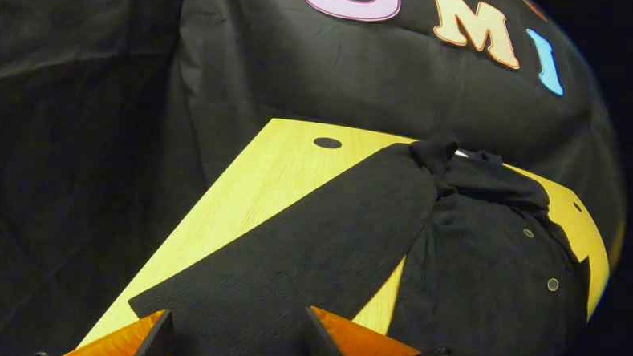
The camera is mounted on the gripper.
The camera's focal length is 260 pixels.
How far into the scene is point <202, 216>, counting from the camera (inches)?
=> The camera is 9.1 in from point <202, 216>.
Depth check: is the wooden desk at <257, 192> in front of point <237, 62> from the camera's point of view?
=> Yes.
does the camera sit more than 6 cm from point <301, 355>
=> Yes.
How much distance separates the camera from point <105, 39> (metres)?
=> Around 0.285 m.
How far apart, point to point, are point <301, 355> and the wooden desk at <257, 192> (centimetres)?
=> That's roughly 20.8 cm.
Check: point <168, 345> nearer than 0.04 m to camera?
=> No.
